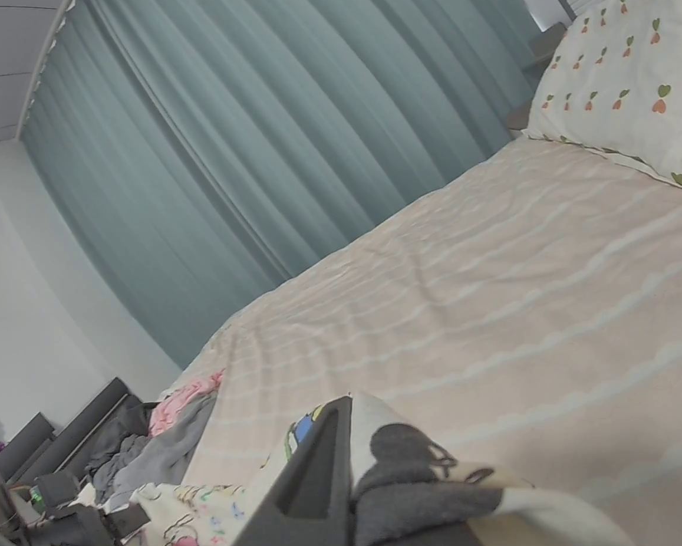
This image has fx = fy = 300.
Q1. Of pixel column 178, row 239 and pixel column 285, row 338, which has the smaller depth?
A1. Pretty sure it's pixel column 285, row 338.

Q2. Of pixel column 425, row 283 and pixel column 116, row 358, which has the smaller depth?
A2. Pretty sure it's pixel column 425, row 283.

Q3. Of pixel column 137, row 89 and pixel column 88, row 352, which has the smaller depth?
A3. Pretty sure it's pixel column 137, row 89.

Q4. depth of pixel column 606, row 160
A4. Roughly 0.40 metres.

Q5. How much distance lies between pixel column 116, row 358 and pixel column 178, row 239, point to point?
A5. That's roughly 1.23 metres.

Q6. I want to know how far pixel column 425, row 283 is from pixel column 606, row 160.
A6. The distance is about 0.40 metres.

